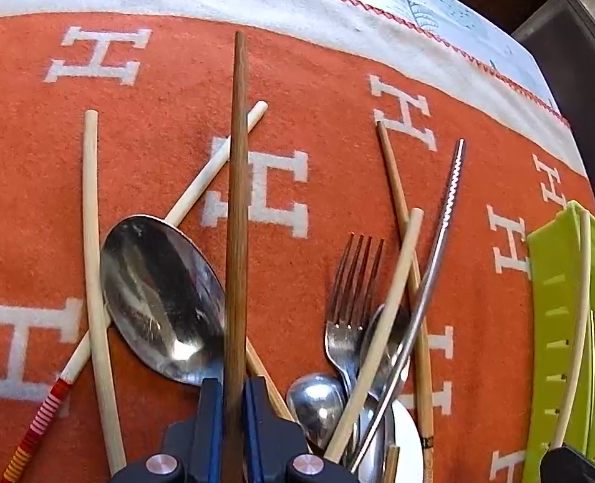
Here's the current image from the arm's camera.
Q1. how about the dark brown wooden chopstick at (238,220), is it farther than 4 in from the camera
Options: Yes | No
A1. Yes

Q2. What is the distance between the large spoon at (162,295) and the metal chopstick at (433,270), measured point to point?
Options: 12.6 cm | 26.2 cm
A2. 12.6 cm

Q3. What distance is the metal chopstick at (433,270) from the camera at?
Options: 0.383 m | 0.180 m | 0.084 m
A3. 0.180 m

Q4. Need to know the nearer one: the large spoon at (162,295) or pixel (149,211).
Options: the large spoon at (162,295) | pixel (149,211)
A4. the large spoon at (162,295)

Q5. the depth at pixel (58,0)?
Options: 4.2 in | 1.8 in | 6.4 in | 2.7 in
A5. 6.4 in

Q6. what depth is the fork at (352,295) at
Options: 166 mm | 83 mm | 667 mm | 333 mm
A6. 166 mm

